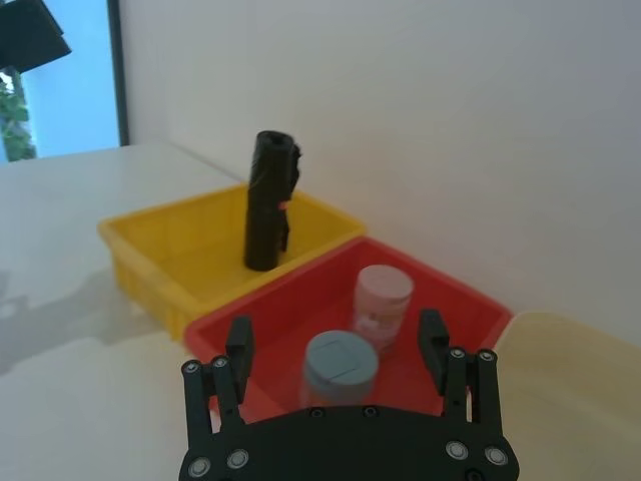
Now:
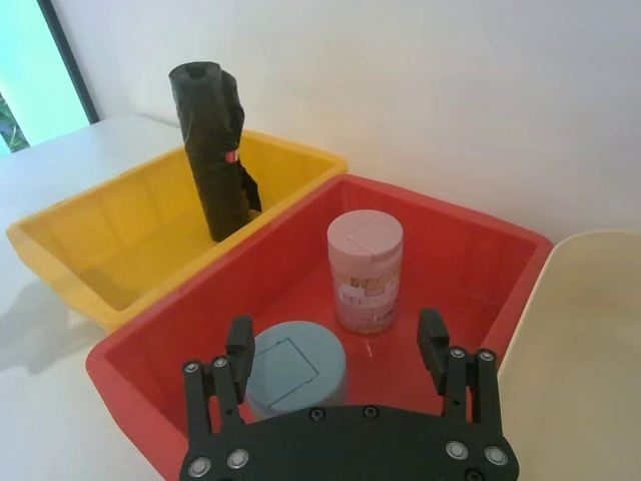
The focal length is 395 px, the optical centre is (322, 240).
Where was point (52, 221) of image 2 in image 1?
[129, 226]
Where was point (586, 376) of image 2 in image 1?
[524, 415]
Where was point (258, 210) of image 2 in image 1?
[284, 251]
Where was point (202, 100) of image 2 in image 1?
[277, 162]
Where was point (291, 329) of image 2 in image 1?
[339, 335]
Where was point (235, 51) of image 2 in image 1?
[285, 121]
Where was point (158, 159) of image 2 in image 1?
[215, 194]
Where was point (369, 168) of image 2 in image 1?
[375, 235]
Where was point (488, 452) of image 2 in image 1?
on the gripper
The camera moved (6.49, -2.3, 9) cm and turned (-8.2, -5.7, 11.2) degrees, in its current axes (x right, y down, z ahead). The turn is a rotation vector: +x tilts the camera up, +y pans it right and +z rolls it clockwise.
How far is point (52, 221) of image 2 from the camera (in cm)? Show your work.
In image 1: (129, 226)
Lens distortion: small
Without the rotation = (129, 226) rotated by (8.2, 5.7, -11.2) degrees = (170, 204)
Parallax in x = 170 − 52 = 118 px
Pixels from centre = 170 − 322 = -152 px
Depth = (focal length × move right − pixels from centre × move ahead) ÷ parallax = (395 × 6.49 − (-152) × 9) ÷ 118 = (2563.55 − (-1368)) ÷ 118 = 3931.55 ÷ 118 = 33.3 cm
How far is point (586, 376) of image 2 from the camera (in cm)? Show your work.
In image 1: (524, 415)
Lens distortion: small
Without the rotation = (524, 415) rotated by (8.2, 5.7, -11.2) degrees = (591, 314)
Parallax in y = 314 − 376 = -62 px
Pixels from centre = 314 − 240 = 74 px
Depth = (focal length × move down − pixels from centre × move ahead) ÷ parallax = (395 × (-2.3) − 74 × 9) ÷ (-62) = (-908.5 − 666) ÷ (-62) = -1574.5 ÷ (-62) = 25.4 cm
